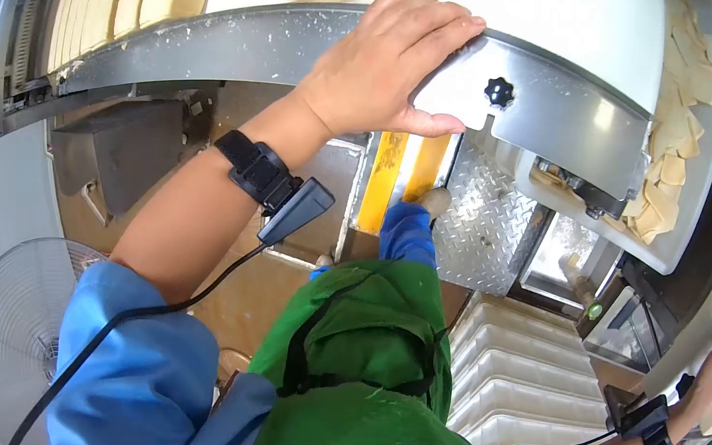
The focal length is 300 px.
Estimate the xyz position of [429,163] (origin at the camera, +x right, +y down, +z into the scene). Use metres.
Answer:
(0.267, -0.219, 1.051)

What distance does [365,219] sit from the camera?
1.19 m

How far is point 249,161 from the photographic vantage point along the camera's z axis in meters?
0.20

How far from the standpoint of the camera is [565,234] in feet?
3.43

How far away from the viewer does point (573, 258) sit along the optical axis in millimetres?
1064

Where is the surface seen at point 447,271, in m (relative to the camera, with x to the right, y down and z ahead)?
(0.384, 0.198, 1.189)

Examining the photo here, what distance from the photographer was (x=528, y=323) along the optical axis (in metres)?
1.07

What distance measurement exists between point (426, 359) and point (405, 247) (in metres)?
0.43

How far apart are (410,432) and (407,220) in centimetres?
79.1

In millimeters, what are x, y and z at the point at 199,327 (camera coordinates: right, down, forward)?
(-127, 81, 205)

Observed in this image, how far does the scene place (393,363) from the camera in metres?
0.37

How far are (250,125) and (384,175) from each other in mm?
907

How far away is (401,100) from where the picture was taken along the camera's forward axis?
7.87 inches

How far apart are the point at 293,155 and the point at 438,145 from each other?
2.936ft

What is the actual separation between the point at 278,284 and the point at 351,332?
1424 millimetres

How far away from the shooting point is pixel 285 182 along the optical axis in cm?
23.4

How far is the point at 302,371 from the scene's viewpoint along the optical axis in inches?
13.50
